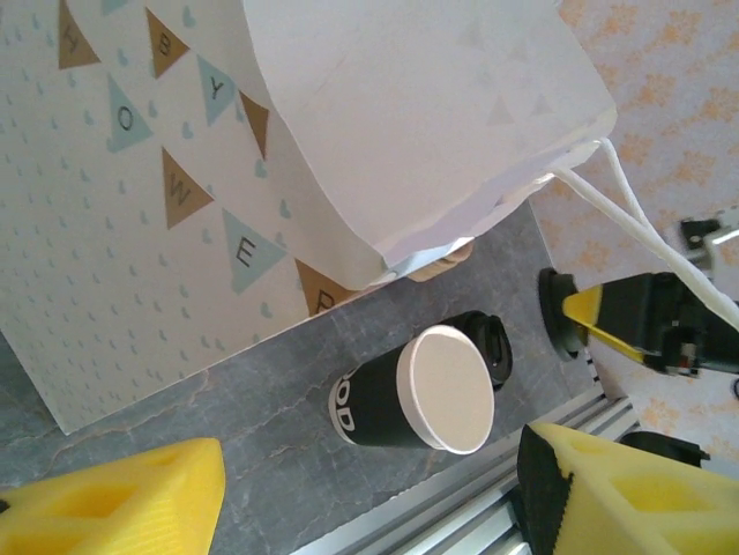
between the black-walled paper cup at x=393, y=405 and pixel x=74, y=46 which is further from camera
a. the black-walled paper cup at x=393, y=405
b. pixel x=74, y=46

a

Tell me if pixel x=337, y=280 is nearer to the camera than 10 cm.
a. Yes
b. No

a

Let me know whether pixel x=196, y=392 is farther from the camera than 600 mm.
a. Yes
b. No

b

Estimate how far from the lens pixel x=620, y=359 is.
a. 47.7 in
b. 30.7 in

b

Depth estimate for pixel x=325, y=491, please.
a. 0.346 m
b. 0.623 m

a

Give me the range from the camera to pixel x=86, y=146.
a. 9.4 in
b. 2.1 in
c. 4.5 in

c

